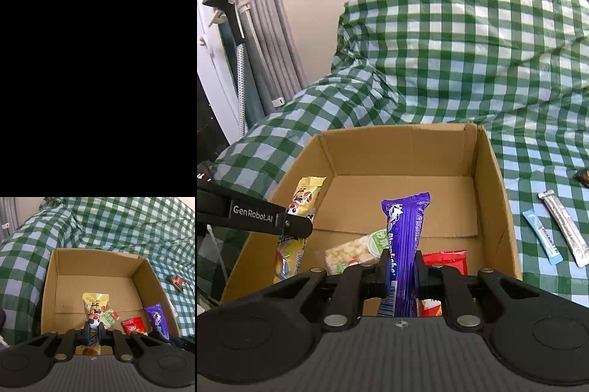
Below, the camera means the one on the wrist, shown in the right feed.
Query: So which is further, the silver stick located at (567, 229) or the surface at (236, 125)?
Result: The surface at (236, 125) is further away.
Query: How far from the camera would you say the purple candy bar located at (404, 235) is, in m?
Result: 0.136m.
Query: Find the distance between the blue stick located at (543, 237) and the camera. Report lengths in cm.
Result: About 29.9cm.
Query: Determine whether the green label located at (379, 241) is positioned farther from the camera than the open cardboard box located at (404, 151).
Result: no
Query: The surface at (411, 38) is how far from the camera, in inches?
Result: Somewhere near 19.9in.
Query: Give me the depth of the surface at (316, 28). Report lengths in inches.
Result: I'd estimate 28.0in.
